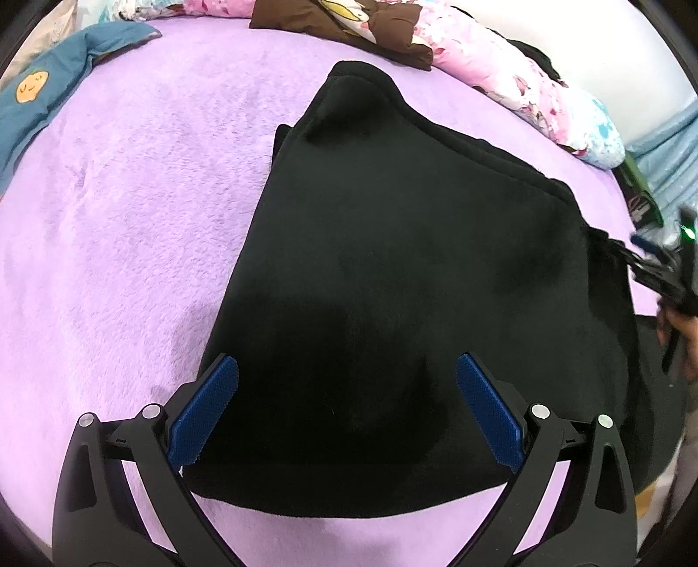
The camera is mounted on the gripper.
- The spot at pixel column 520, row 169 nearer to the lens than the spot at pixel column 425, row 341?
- nope
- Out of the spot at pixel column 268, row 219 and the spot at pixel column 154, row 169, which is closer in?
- the spot at pixel column 268, row 219
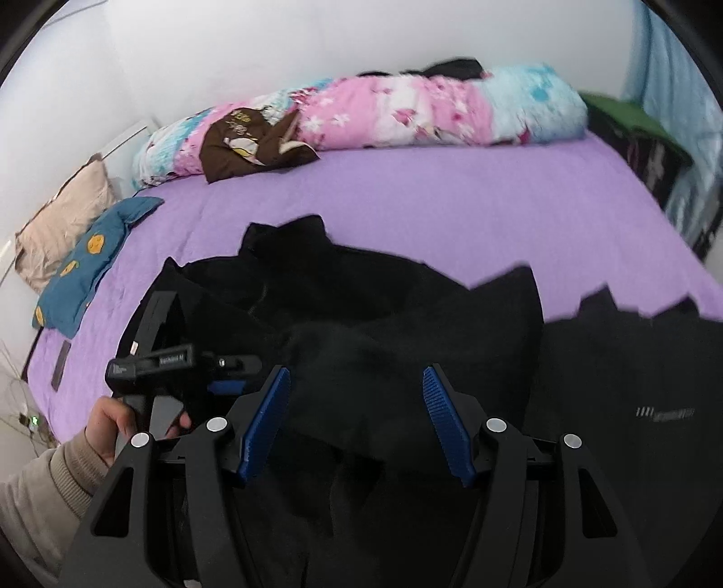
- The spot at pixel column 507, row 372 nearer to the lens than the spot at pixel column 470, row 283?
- yep
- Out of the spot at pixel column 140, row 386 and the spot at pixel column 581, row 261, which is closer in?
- the spot at pixel column 140, row 386
